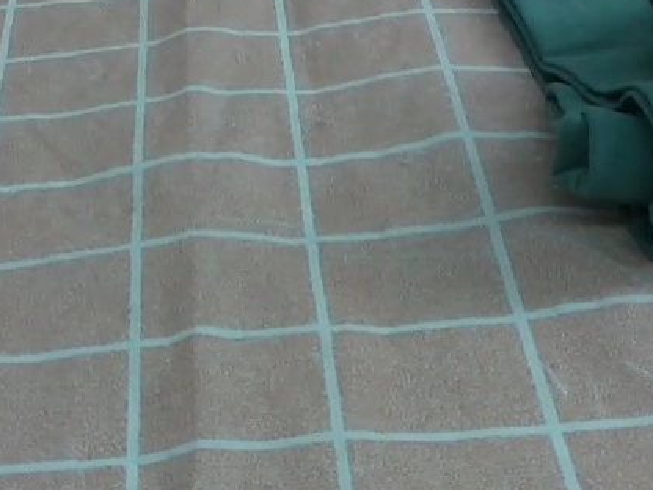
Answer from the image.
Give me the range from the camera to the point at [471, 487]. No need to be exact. ~0.31 m.
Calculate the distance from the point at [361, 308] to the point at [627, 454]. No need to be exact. ~0.08 m.
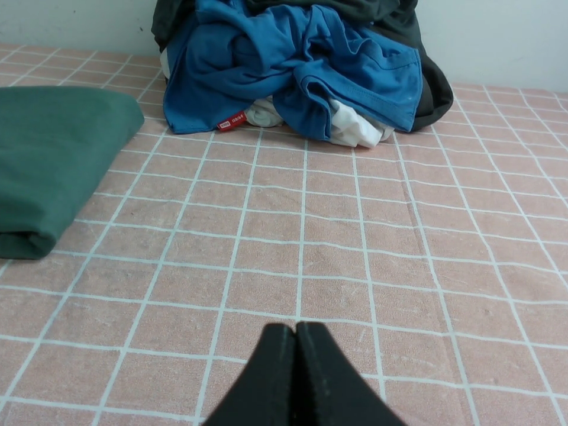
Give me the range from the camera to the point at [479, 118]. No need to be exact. ~0.66 m.
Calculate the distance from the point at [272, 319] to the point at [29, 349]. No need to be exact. ~0.14 m.
